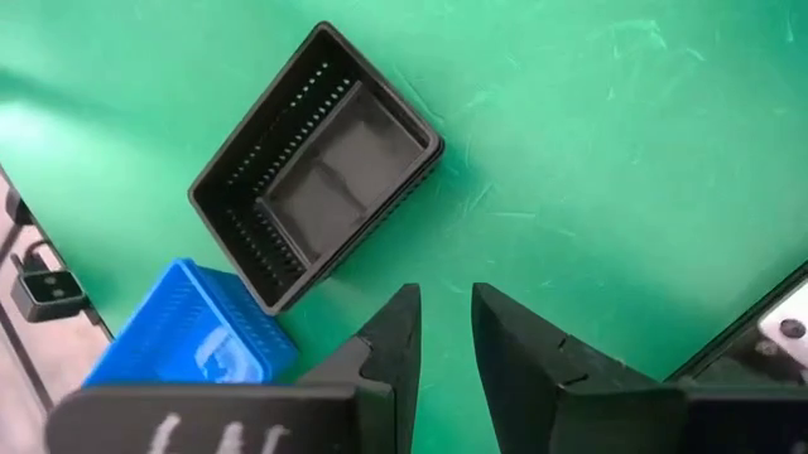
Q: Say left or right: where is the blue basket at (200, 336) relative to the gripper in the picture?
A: Left.
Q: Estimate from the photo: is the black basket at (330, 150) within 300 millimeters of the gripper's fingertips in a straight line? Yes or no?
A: Yes.
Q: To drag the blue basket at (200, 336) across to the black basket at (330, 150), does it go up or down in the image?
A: Up.
